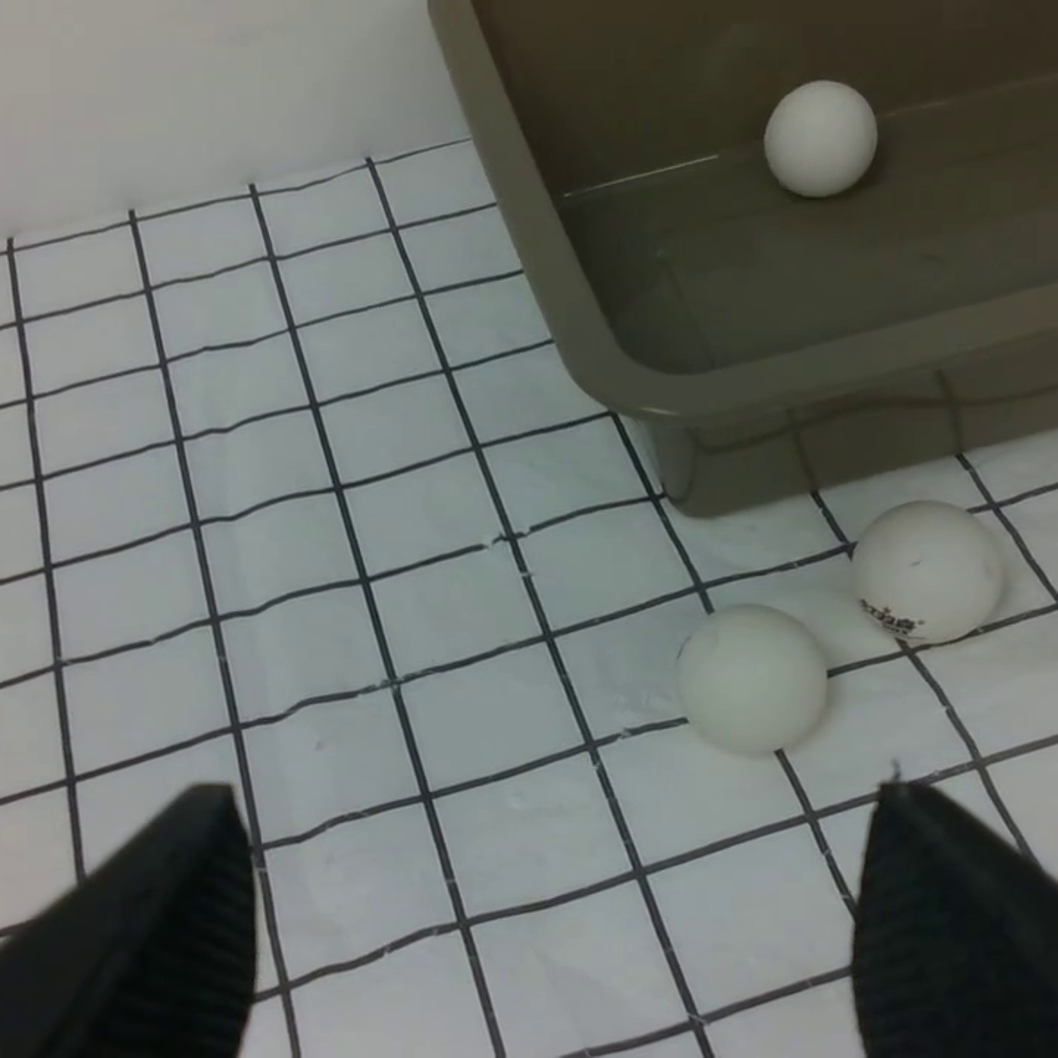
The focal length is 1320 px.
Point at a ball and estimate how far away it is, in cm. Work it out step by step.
Location: (823, 130)
Edge pixels: (820, 81), (820, 196)
Span in the image = 196 - 81 = 115 px
Real span ≈ 4.0 cm
Depth = focal length · real span / span in the image = 1320 · 4.0 / 115 = 45.9 cm
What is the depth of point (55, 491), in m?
0.451
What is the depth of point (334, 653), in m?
0.401
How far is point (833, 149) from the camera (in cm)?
47.6
